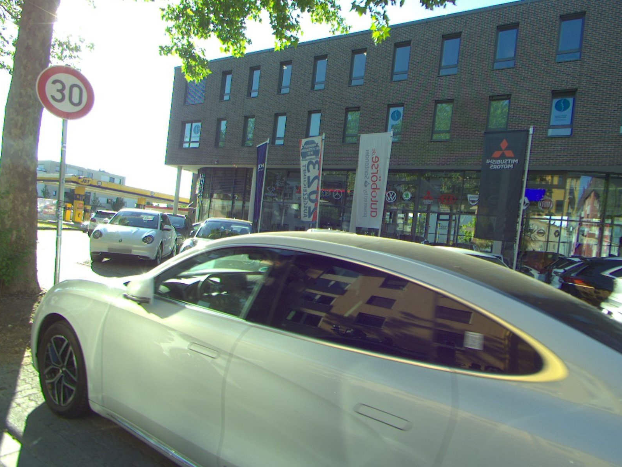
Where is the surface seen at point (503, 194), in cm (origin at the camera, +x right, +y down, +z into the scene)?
(700, -137, 1420)

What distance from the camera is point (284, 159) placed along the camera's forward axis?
24053mm

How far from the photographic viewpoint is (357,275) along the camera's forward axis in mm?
1791

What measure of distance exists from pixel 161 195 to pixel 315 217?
39.0 meters

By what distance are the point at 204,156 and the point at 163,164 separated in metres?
4.24

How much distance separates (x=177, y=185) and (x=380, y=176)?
18254mm

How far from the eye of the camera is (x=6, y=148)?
16.2ft

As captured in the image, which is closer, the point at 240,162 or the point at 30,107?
the point at 30,107

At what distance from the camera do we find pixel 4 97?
4.76 meters

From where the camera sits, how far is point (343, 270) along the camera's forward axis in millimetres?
1812

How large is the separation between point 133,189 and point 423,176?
37942mm

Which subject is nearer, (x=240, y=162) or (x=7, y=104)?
(x=7, y=104)

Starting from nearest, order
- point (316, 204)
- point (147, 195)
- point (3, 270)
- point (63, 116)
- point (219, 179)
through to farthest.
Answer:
1. point (63, 116)
2. point (3, 270)
3. point (316, 204)
4. point (219, 179)
5. point (147, 195)

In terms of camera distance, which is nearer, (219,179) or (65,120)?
(65,120)

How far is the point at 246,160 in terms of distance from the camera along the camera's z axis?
25604 millimetres

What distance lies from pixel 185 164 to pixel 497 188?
21.8m

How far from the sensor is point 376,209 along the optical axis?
55.2ft

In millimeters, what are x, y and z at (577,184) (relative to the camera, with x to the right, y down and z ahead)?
(13373, -2378, 19718)

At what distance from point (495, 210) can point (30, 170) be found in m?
14.0

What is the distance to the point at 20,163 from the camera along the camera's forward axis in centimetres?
497

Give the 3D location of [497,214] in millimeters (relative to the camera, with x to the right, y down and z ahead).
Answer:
(6817, -661, 14240)

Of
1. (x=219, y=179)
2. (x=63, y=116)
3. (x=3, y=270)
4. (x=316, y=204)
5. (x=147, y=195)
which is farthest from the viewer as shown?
(x=147, y=195)

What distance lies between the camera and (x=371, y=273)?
174cm
